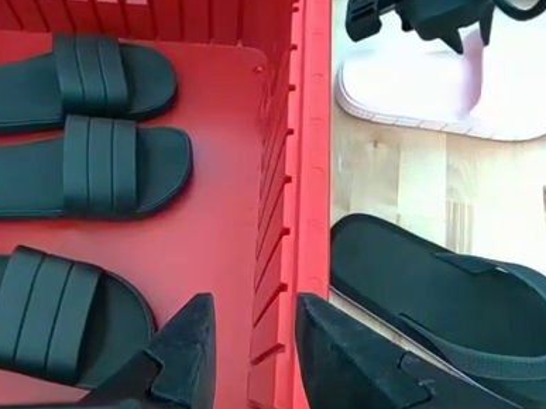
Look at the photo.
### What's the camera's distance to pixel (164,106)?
478 millimeters

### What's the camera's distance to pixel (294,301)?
237 millimeters

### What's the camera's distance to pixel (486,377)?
386 millimeters

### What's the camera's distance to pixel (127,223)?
441 millimeters

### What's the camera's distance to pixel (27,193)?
412 millimeters

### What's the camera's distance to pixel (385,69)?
540 millimeters

